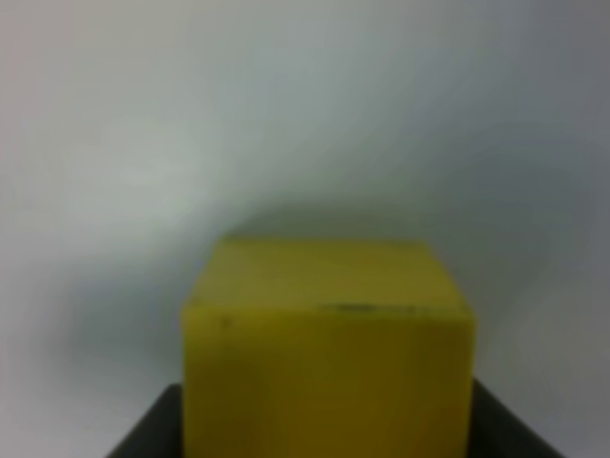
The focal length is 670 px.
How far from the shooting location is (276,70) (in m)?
0.118

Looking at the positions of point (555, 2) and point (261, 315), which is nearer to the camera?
point (261, 315)

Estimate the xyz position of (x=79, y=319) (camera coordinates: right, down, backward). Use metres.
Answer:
(-0.043, 0.017, -0.127)

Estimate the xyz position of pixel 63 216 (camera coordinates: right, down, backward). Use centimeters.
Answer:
(-4.4, -0.2, -12.3)

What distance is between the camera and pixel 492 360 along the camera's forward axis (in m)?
0.129

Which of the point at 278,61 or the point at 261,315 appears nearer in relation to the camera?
the point at 261,315

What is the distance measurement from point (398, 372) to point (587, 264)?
51 millimetres

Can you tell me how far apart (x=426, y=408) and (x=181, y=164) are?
60 millimetres

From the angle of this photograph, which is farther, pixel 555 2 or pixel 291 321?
pixel 555 2

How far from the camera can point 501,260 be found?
12.5 centimetres

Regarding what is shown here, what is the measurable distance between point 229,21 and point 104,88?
0.081 ft

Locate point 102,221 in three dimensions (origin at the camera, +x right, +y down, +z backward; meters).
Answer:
(-0.037, -0.001, -0.123)

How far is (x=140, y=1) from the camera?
4.55 inches

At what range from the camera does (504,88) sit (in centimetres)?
11.9

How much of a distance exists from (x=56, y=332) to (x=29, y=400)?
0.61 inches

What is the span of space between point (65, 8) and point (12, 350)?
6.4 centimetres

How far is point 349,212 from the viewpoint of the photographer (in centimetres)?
12.3

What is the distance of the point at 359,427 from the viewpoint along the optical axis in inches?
3.80

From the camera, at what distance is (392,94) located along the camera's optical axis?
119 millimetres

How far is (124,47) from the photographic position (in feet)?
0.384

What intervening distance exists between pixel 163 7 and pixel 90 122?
2.4cm
